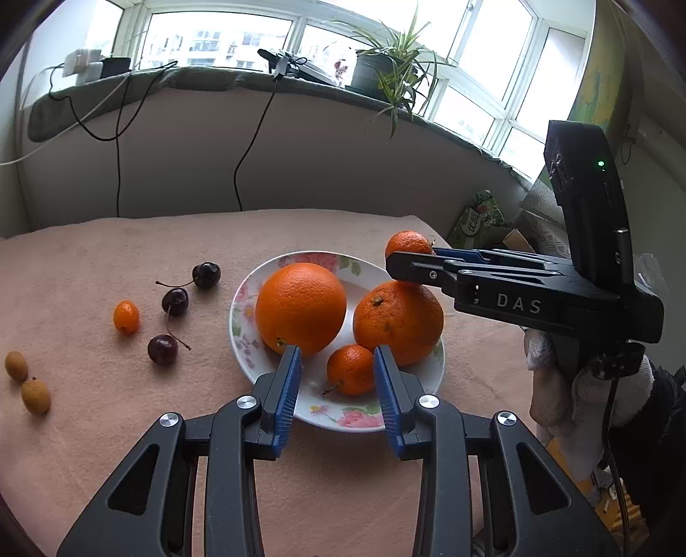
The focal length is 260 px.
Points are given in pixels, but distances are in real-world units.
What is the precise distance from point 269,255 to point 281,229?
59mm

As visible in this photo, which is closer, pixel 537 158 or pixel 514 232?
pixel 514 232

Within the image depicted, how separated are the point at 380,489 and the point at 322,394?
0.083m

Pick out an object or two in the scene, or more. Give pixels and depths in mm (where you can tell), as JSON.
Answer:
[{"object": "small mandarin", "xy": [350, 368], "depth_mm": 173}, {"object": "pink cloth", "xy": [128, 428]}, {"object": "floral plate", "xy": [246, 300], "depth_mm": 199}, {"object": "potted plant", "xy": [386, 64], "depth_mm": 367}, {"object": "kumquat", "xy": [125, 316], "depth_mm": 159}]

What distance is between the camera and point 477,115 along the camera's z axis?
1.388m

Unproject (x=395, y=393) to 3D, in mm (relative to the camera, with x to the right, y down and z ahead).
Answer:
(20, 37, 84)

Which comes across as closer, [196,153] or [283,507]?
[283,507]

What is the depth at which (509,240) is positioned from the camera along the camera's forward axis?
0.684 m

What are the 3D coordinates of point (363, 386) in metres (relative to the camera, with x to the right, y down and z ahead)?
(0.018, 0.071, 0.175)

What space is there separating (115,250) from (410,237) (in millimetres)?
305

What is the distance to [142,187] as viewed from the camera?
34.5 centimetres

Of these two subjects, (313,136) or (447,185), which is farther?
(447,185)

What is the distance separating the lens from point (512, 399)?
224 mm

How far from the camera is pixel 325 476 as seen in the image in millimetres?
139

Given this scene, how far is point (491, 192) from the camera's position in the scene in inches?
30.35

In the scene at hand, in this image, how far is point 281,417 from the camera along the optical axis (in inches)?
3.04

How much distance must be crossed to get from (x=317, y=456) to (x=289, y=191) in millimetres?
461

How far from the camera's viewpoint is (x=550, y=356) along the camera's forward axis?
0.371 feet
